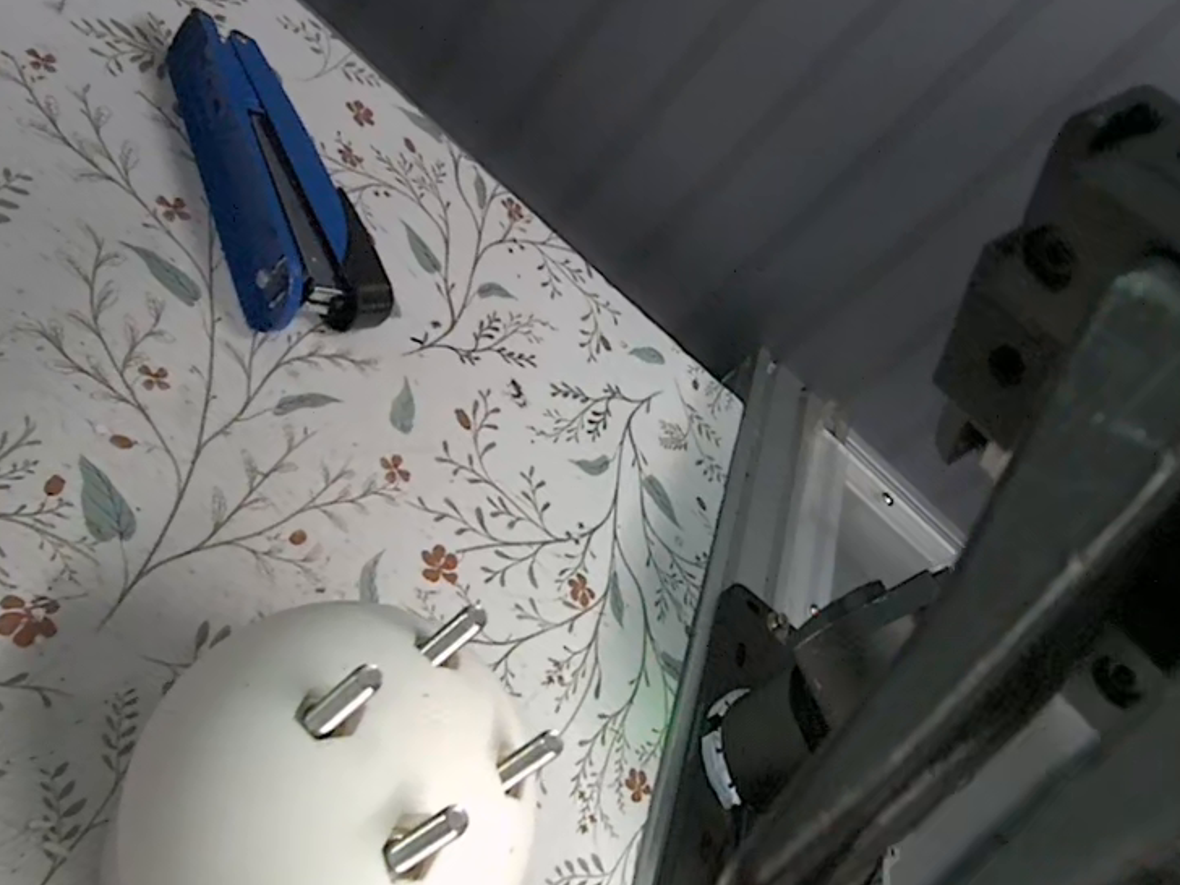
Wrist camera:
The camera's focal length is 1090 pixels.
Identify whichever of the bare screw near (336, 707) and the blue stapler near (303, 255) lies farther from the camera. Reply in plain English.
The blue stapler is more distant.
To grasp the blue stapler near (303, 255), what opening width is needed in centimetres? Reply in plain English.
It measures about 5.2 cm.
